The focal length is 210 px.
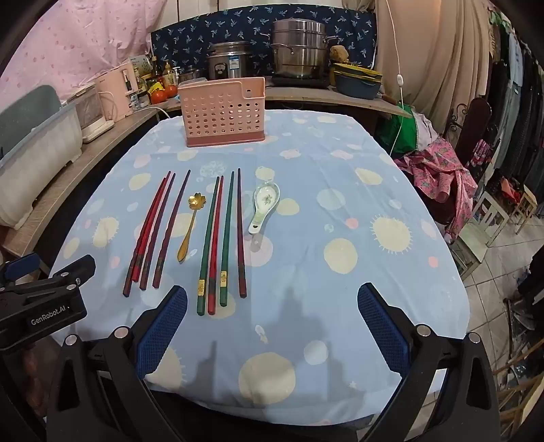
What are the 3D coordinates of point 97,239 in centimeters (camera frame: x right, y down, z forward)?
(-28.9, 1.8, 25.6)

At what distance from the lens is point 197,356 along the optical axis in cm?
16.5

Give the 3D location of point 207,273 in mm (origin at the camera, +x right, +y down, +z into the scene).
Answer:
(-76, 51, 229)

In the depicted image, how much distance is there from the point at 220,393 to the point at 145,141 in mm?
605

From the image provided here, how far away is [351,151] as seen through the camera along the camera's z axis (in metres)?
0.42

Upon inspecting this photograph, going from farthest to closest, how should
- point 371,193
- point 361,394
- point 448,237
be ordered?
point 448,237 → point 371,193 → point 361,394

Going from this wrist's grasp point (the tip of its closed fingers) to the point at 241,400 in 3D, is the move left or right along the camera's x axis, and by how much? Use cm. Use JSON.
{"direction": "left", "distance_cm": 3.0}

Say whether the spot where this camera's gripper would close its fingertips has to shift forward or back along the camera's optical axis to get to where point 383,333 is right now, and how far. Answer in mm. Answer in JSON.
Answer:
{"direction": "back", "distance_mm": 53}

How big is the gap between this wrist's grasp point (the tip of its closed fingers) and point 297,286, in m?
0.10

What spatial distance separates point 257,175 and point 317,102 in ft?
1.94

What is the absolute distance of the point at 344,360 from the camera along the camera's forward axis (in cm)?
16.4

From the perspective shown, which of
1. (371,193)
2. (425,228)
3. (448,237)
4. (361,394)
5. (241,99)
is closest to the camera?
(361,394)

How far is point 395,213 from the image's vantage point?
296mm

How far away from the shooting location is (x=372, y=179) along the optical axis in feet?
1.16

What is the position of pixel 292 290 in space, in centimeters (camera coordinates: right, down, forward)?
(2.0, 6.6, 21.7)

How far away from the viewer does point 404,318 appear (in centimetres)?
7.3

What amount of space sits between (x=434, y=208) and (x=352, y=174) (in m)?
0.71

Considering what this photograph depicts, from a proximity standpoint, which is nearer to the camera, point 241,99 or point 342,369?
point 342,369

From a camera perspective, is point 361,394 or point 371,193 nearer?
point 361,394

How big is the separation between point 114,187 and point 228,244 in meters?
0.32

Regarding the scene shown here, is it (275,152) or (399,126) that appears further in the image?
(399,126)

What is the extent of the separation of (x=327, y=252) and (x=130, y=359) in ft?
0.76

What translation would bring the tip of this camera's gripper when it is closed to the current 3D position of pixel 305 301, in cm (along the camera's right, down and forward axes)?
(3.2, 3.9, 7.9)

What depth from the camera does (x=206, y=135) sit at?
42.0cm

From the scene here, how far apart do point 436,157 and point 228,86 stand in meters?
1.01

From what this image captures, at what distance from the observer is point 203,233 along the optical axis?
269 mm

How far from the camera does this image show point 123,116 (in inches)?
24.45
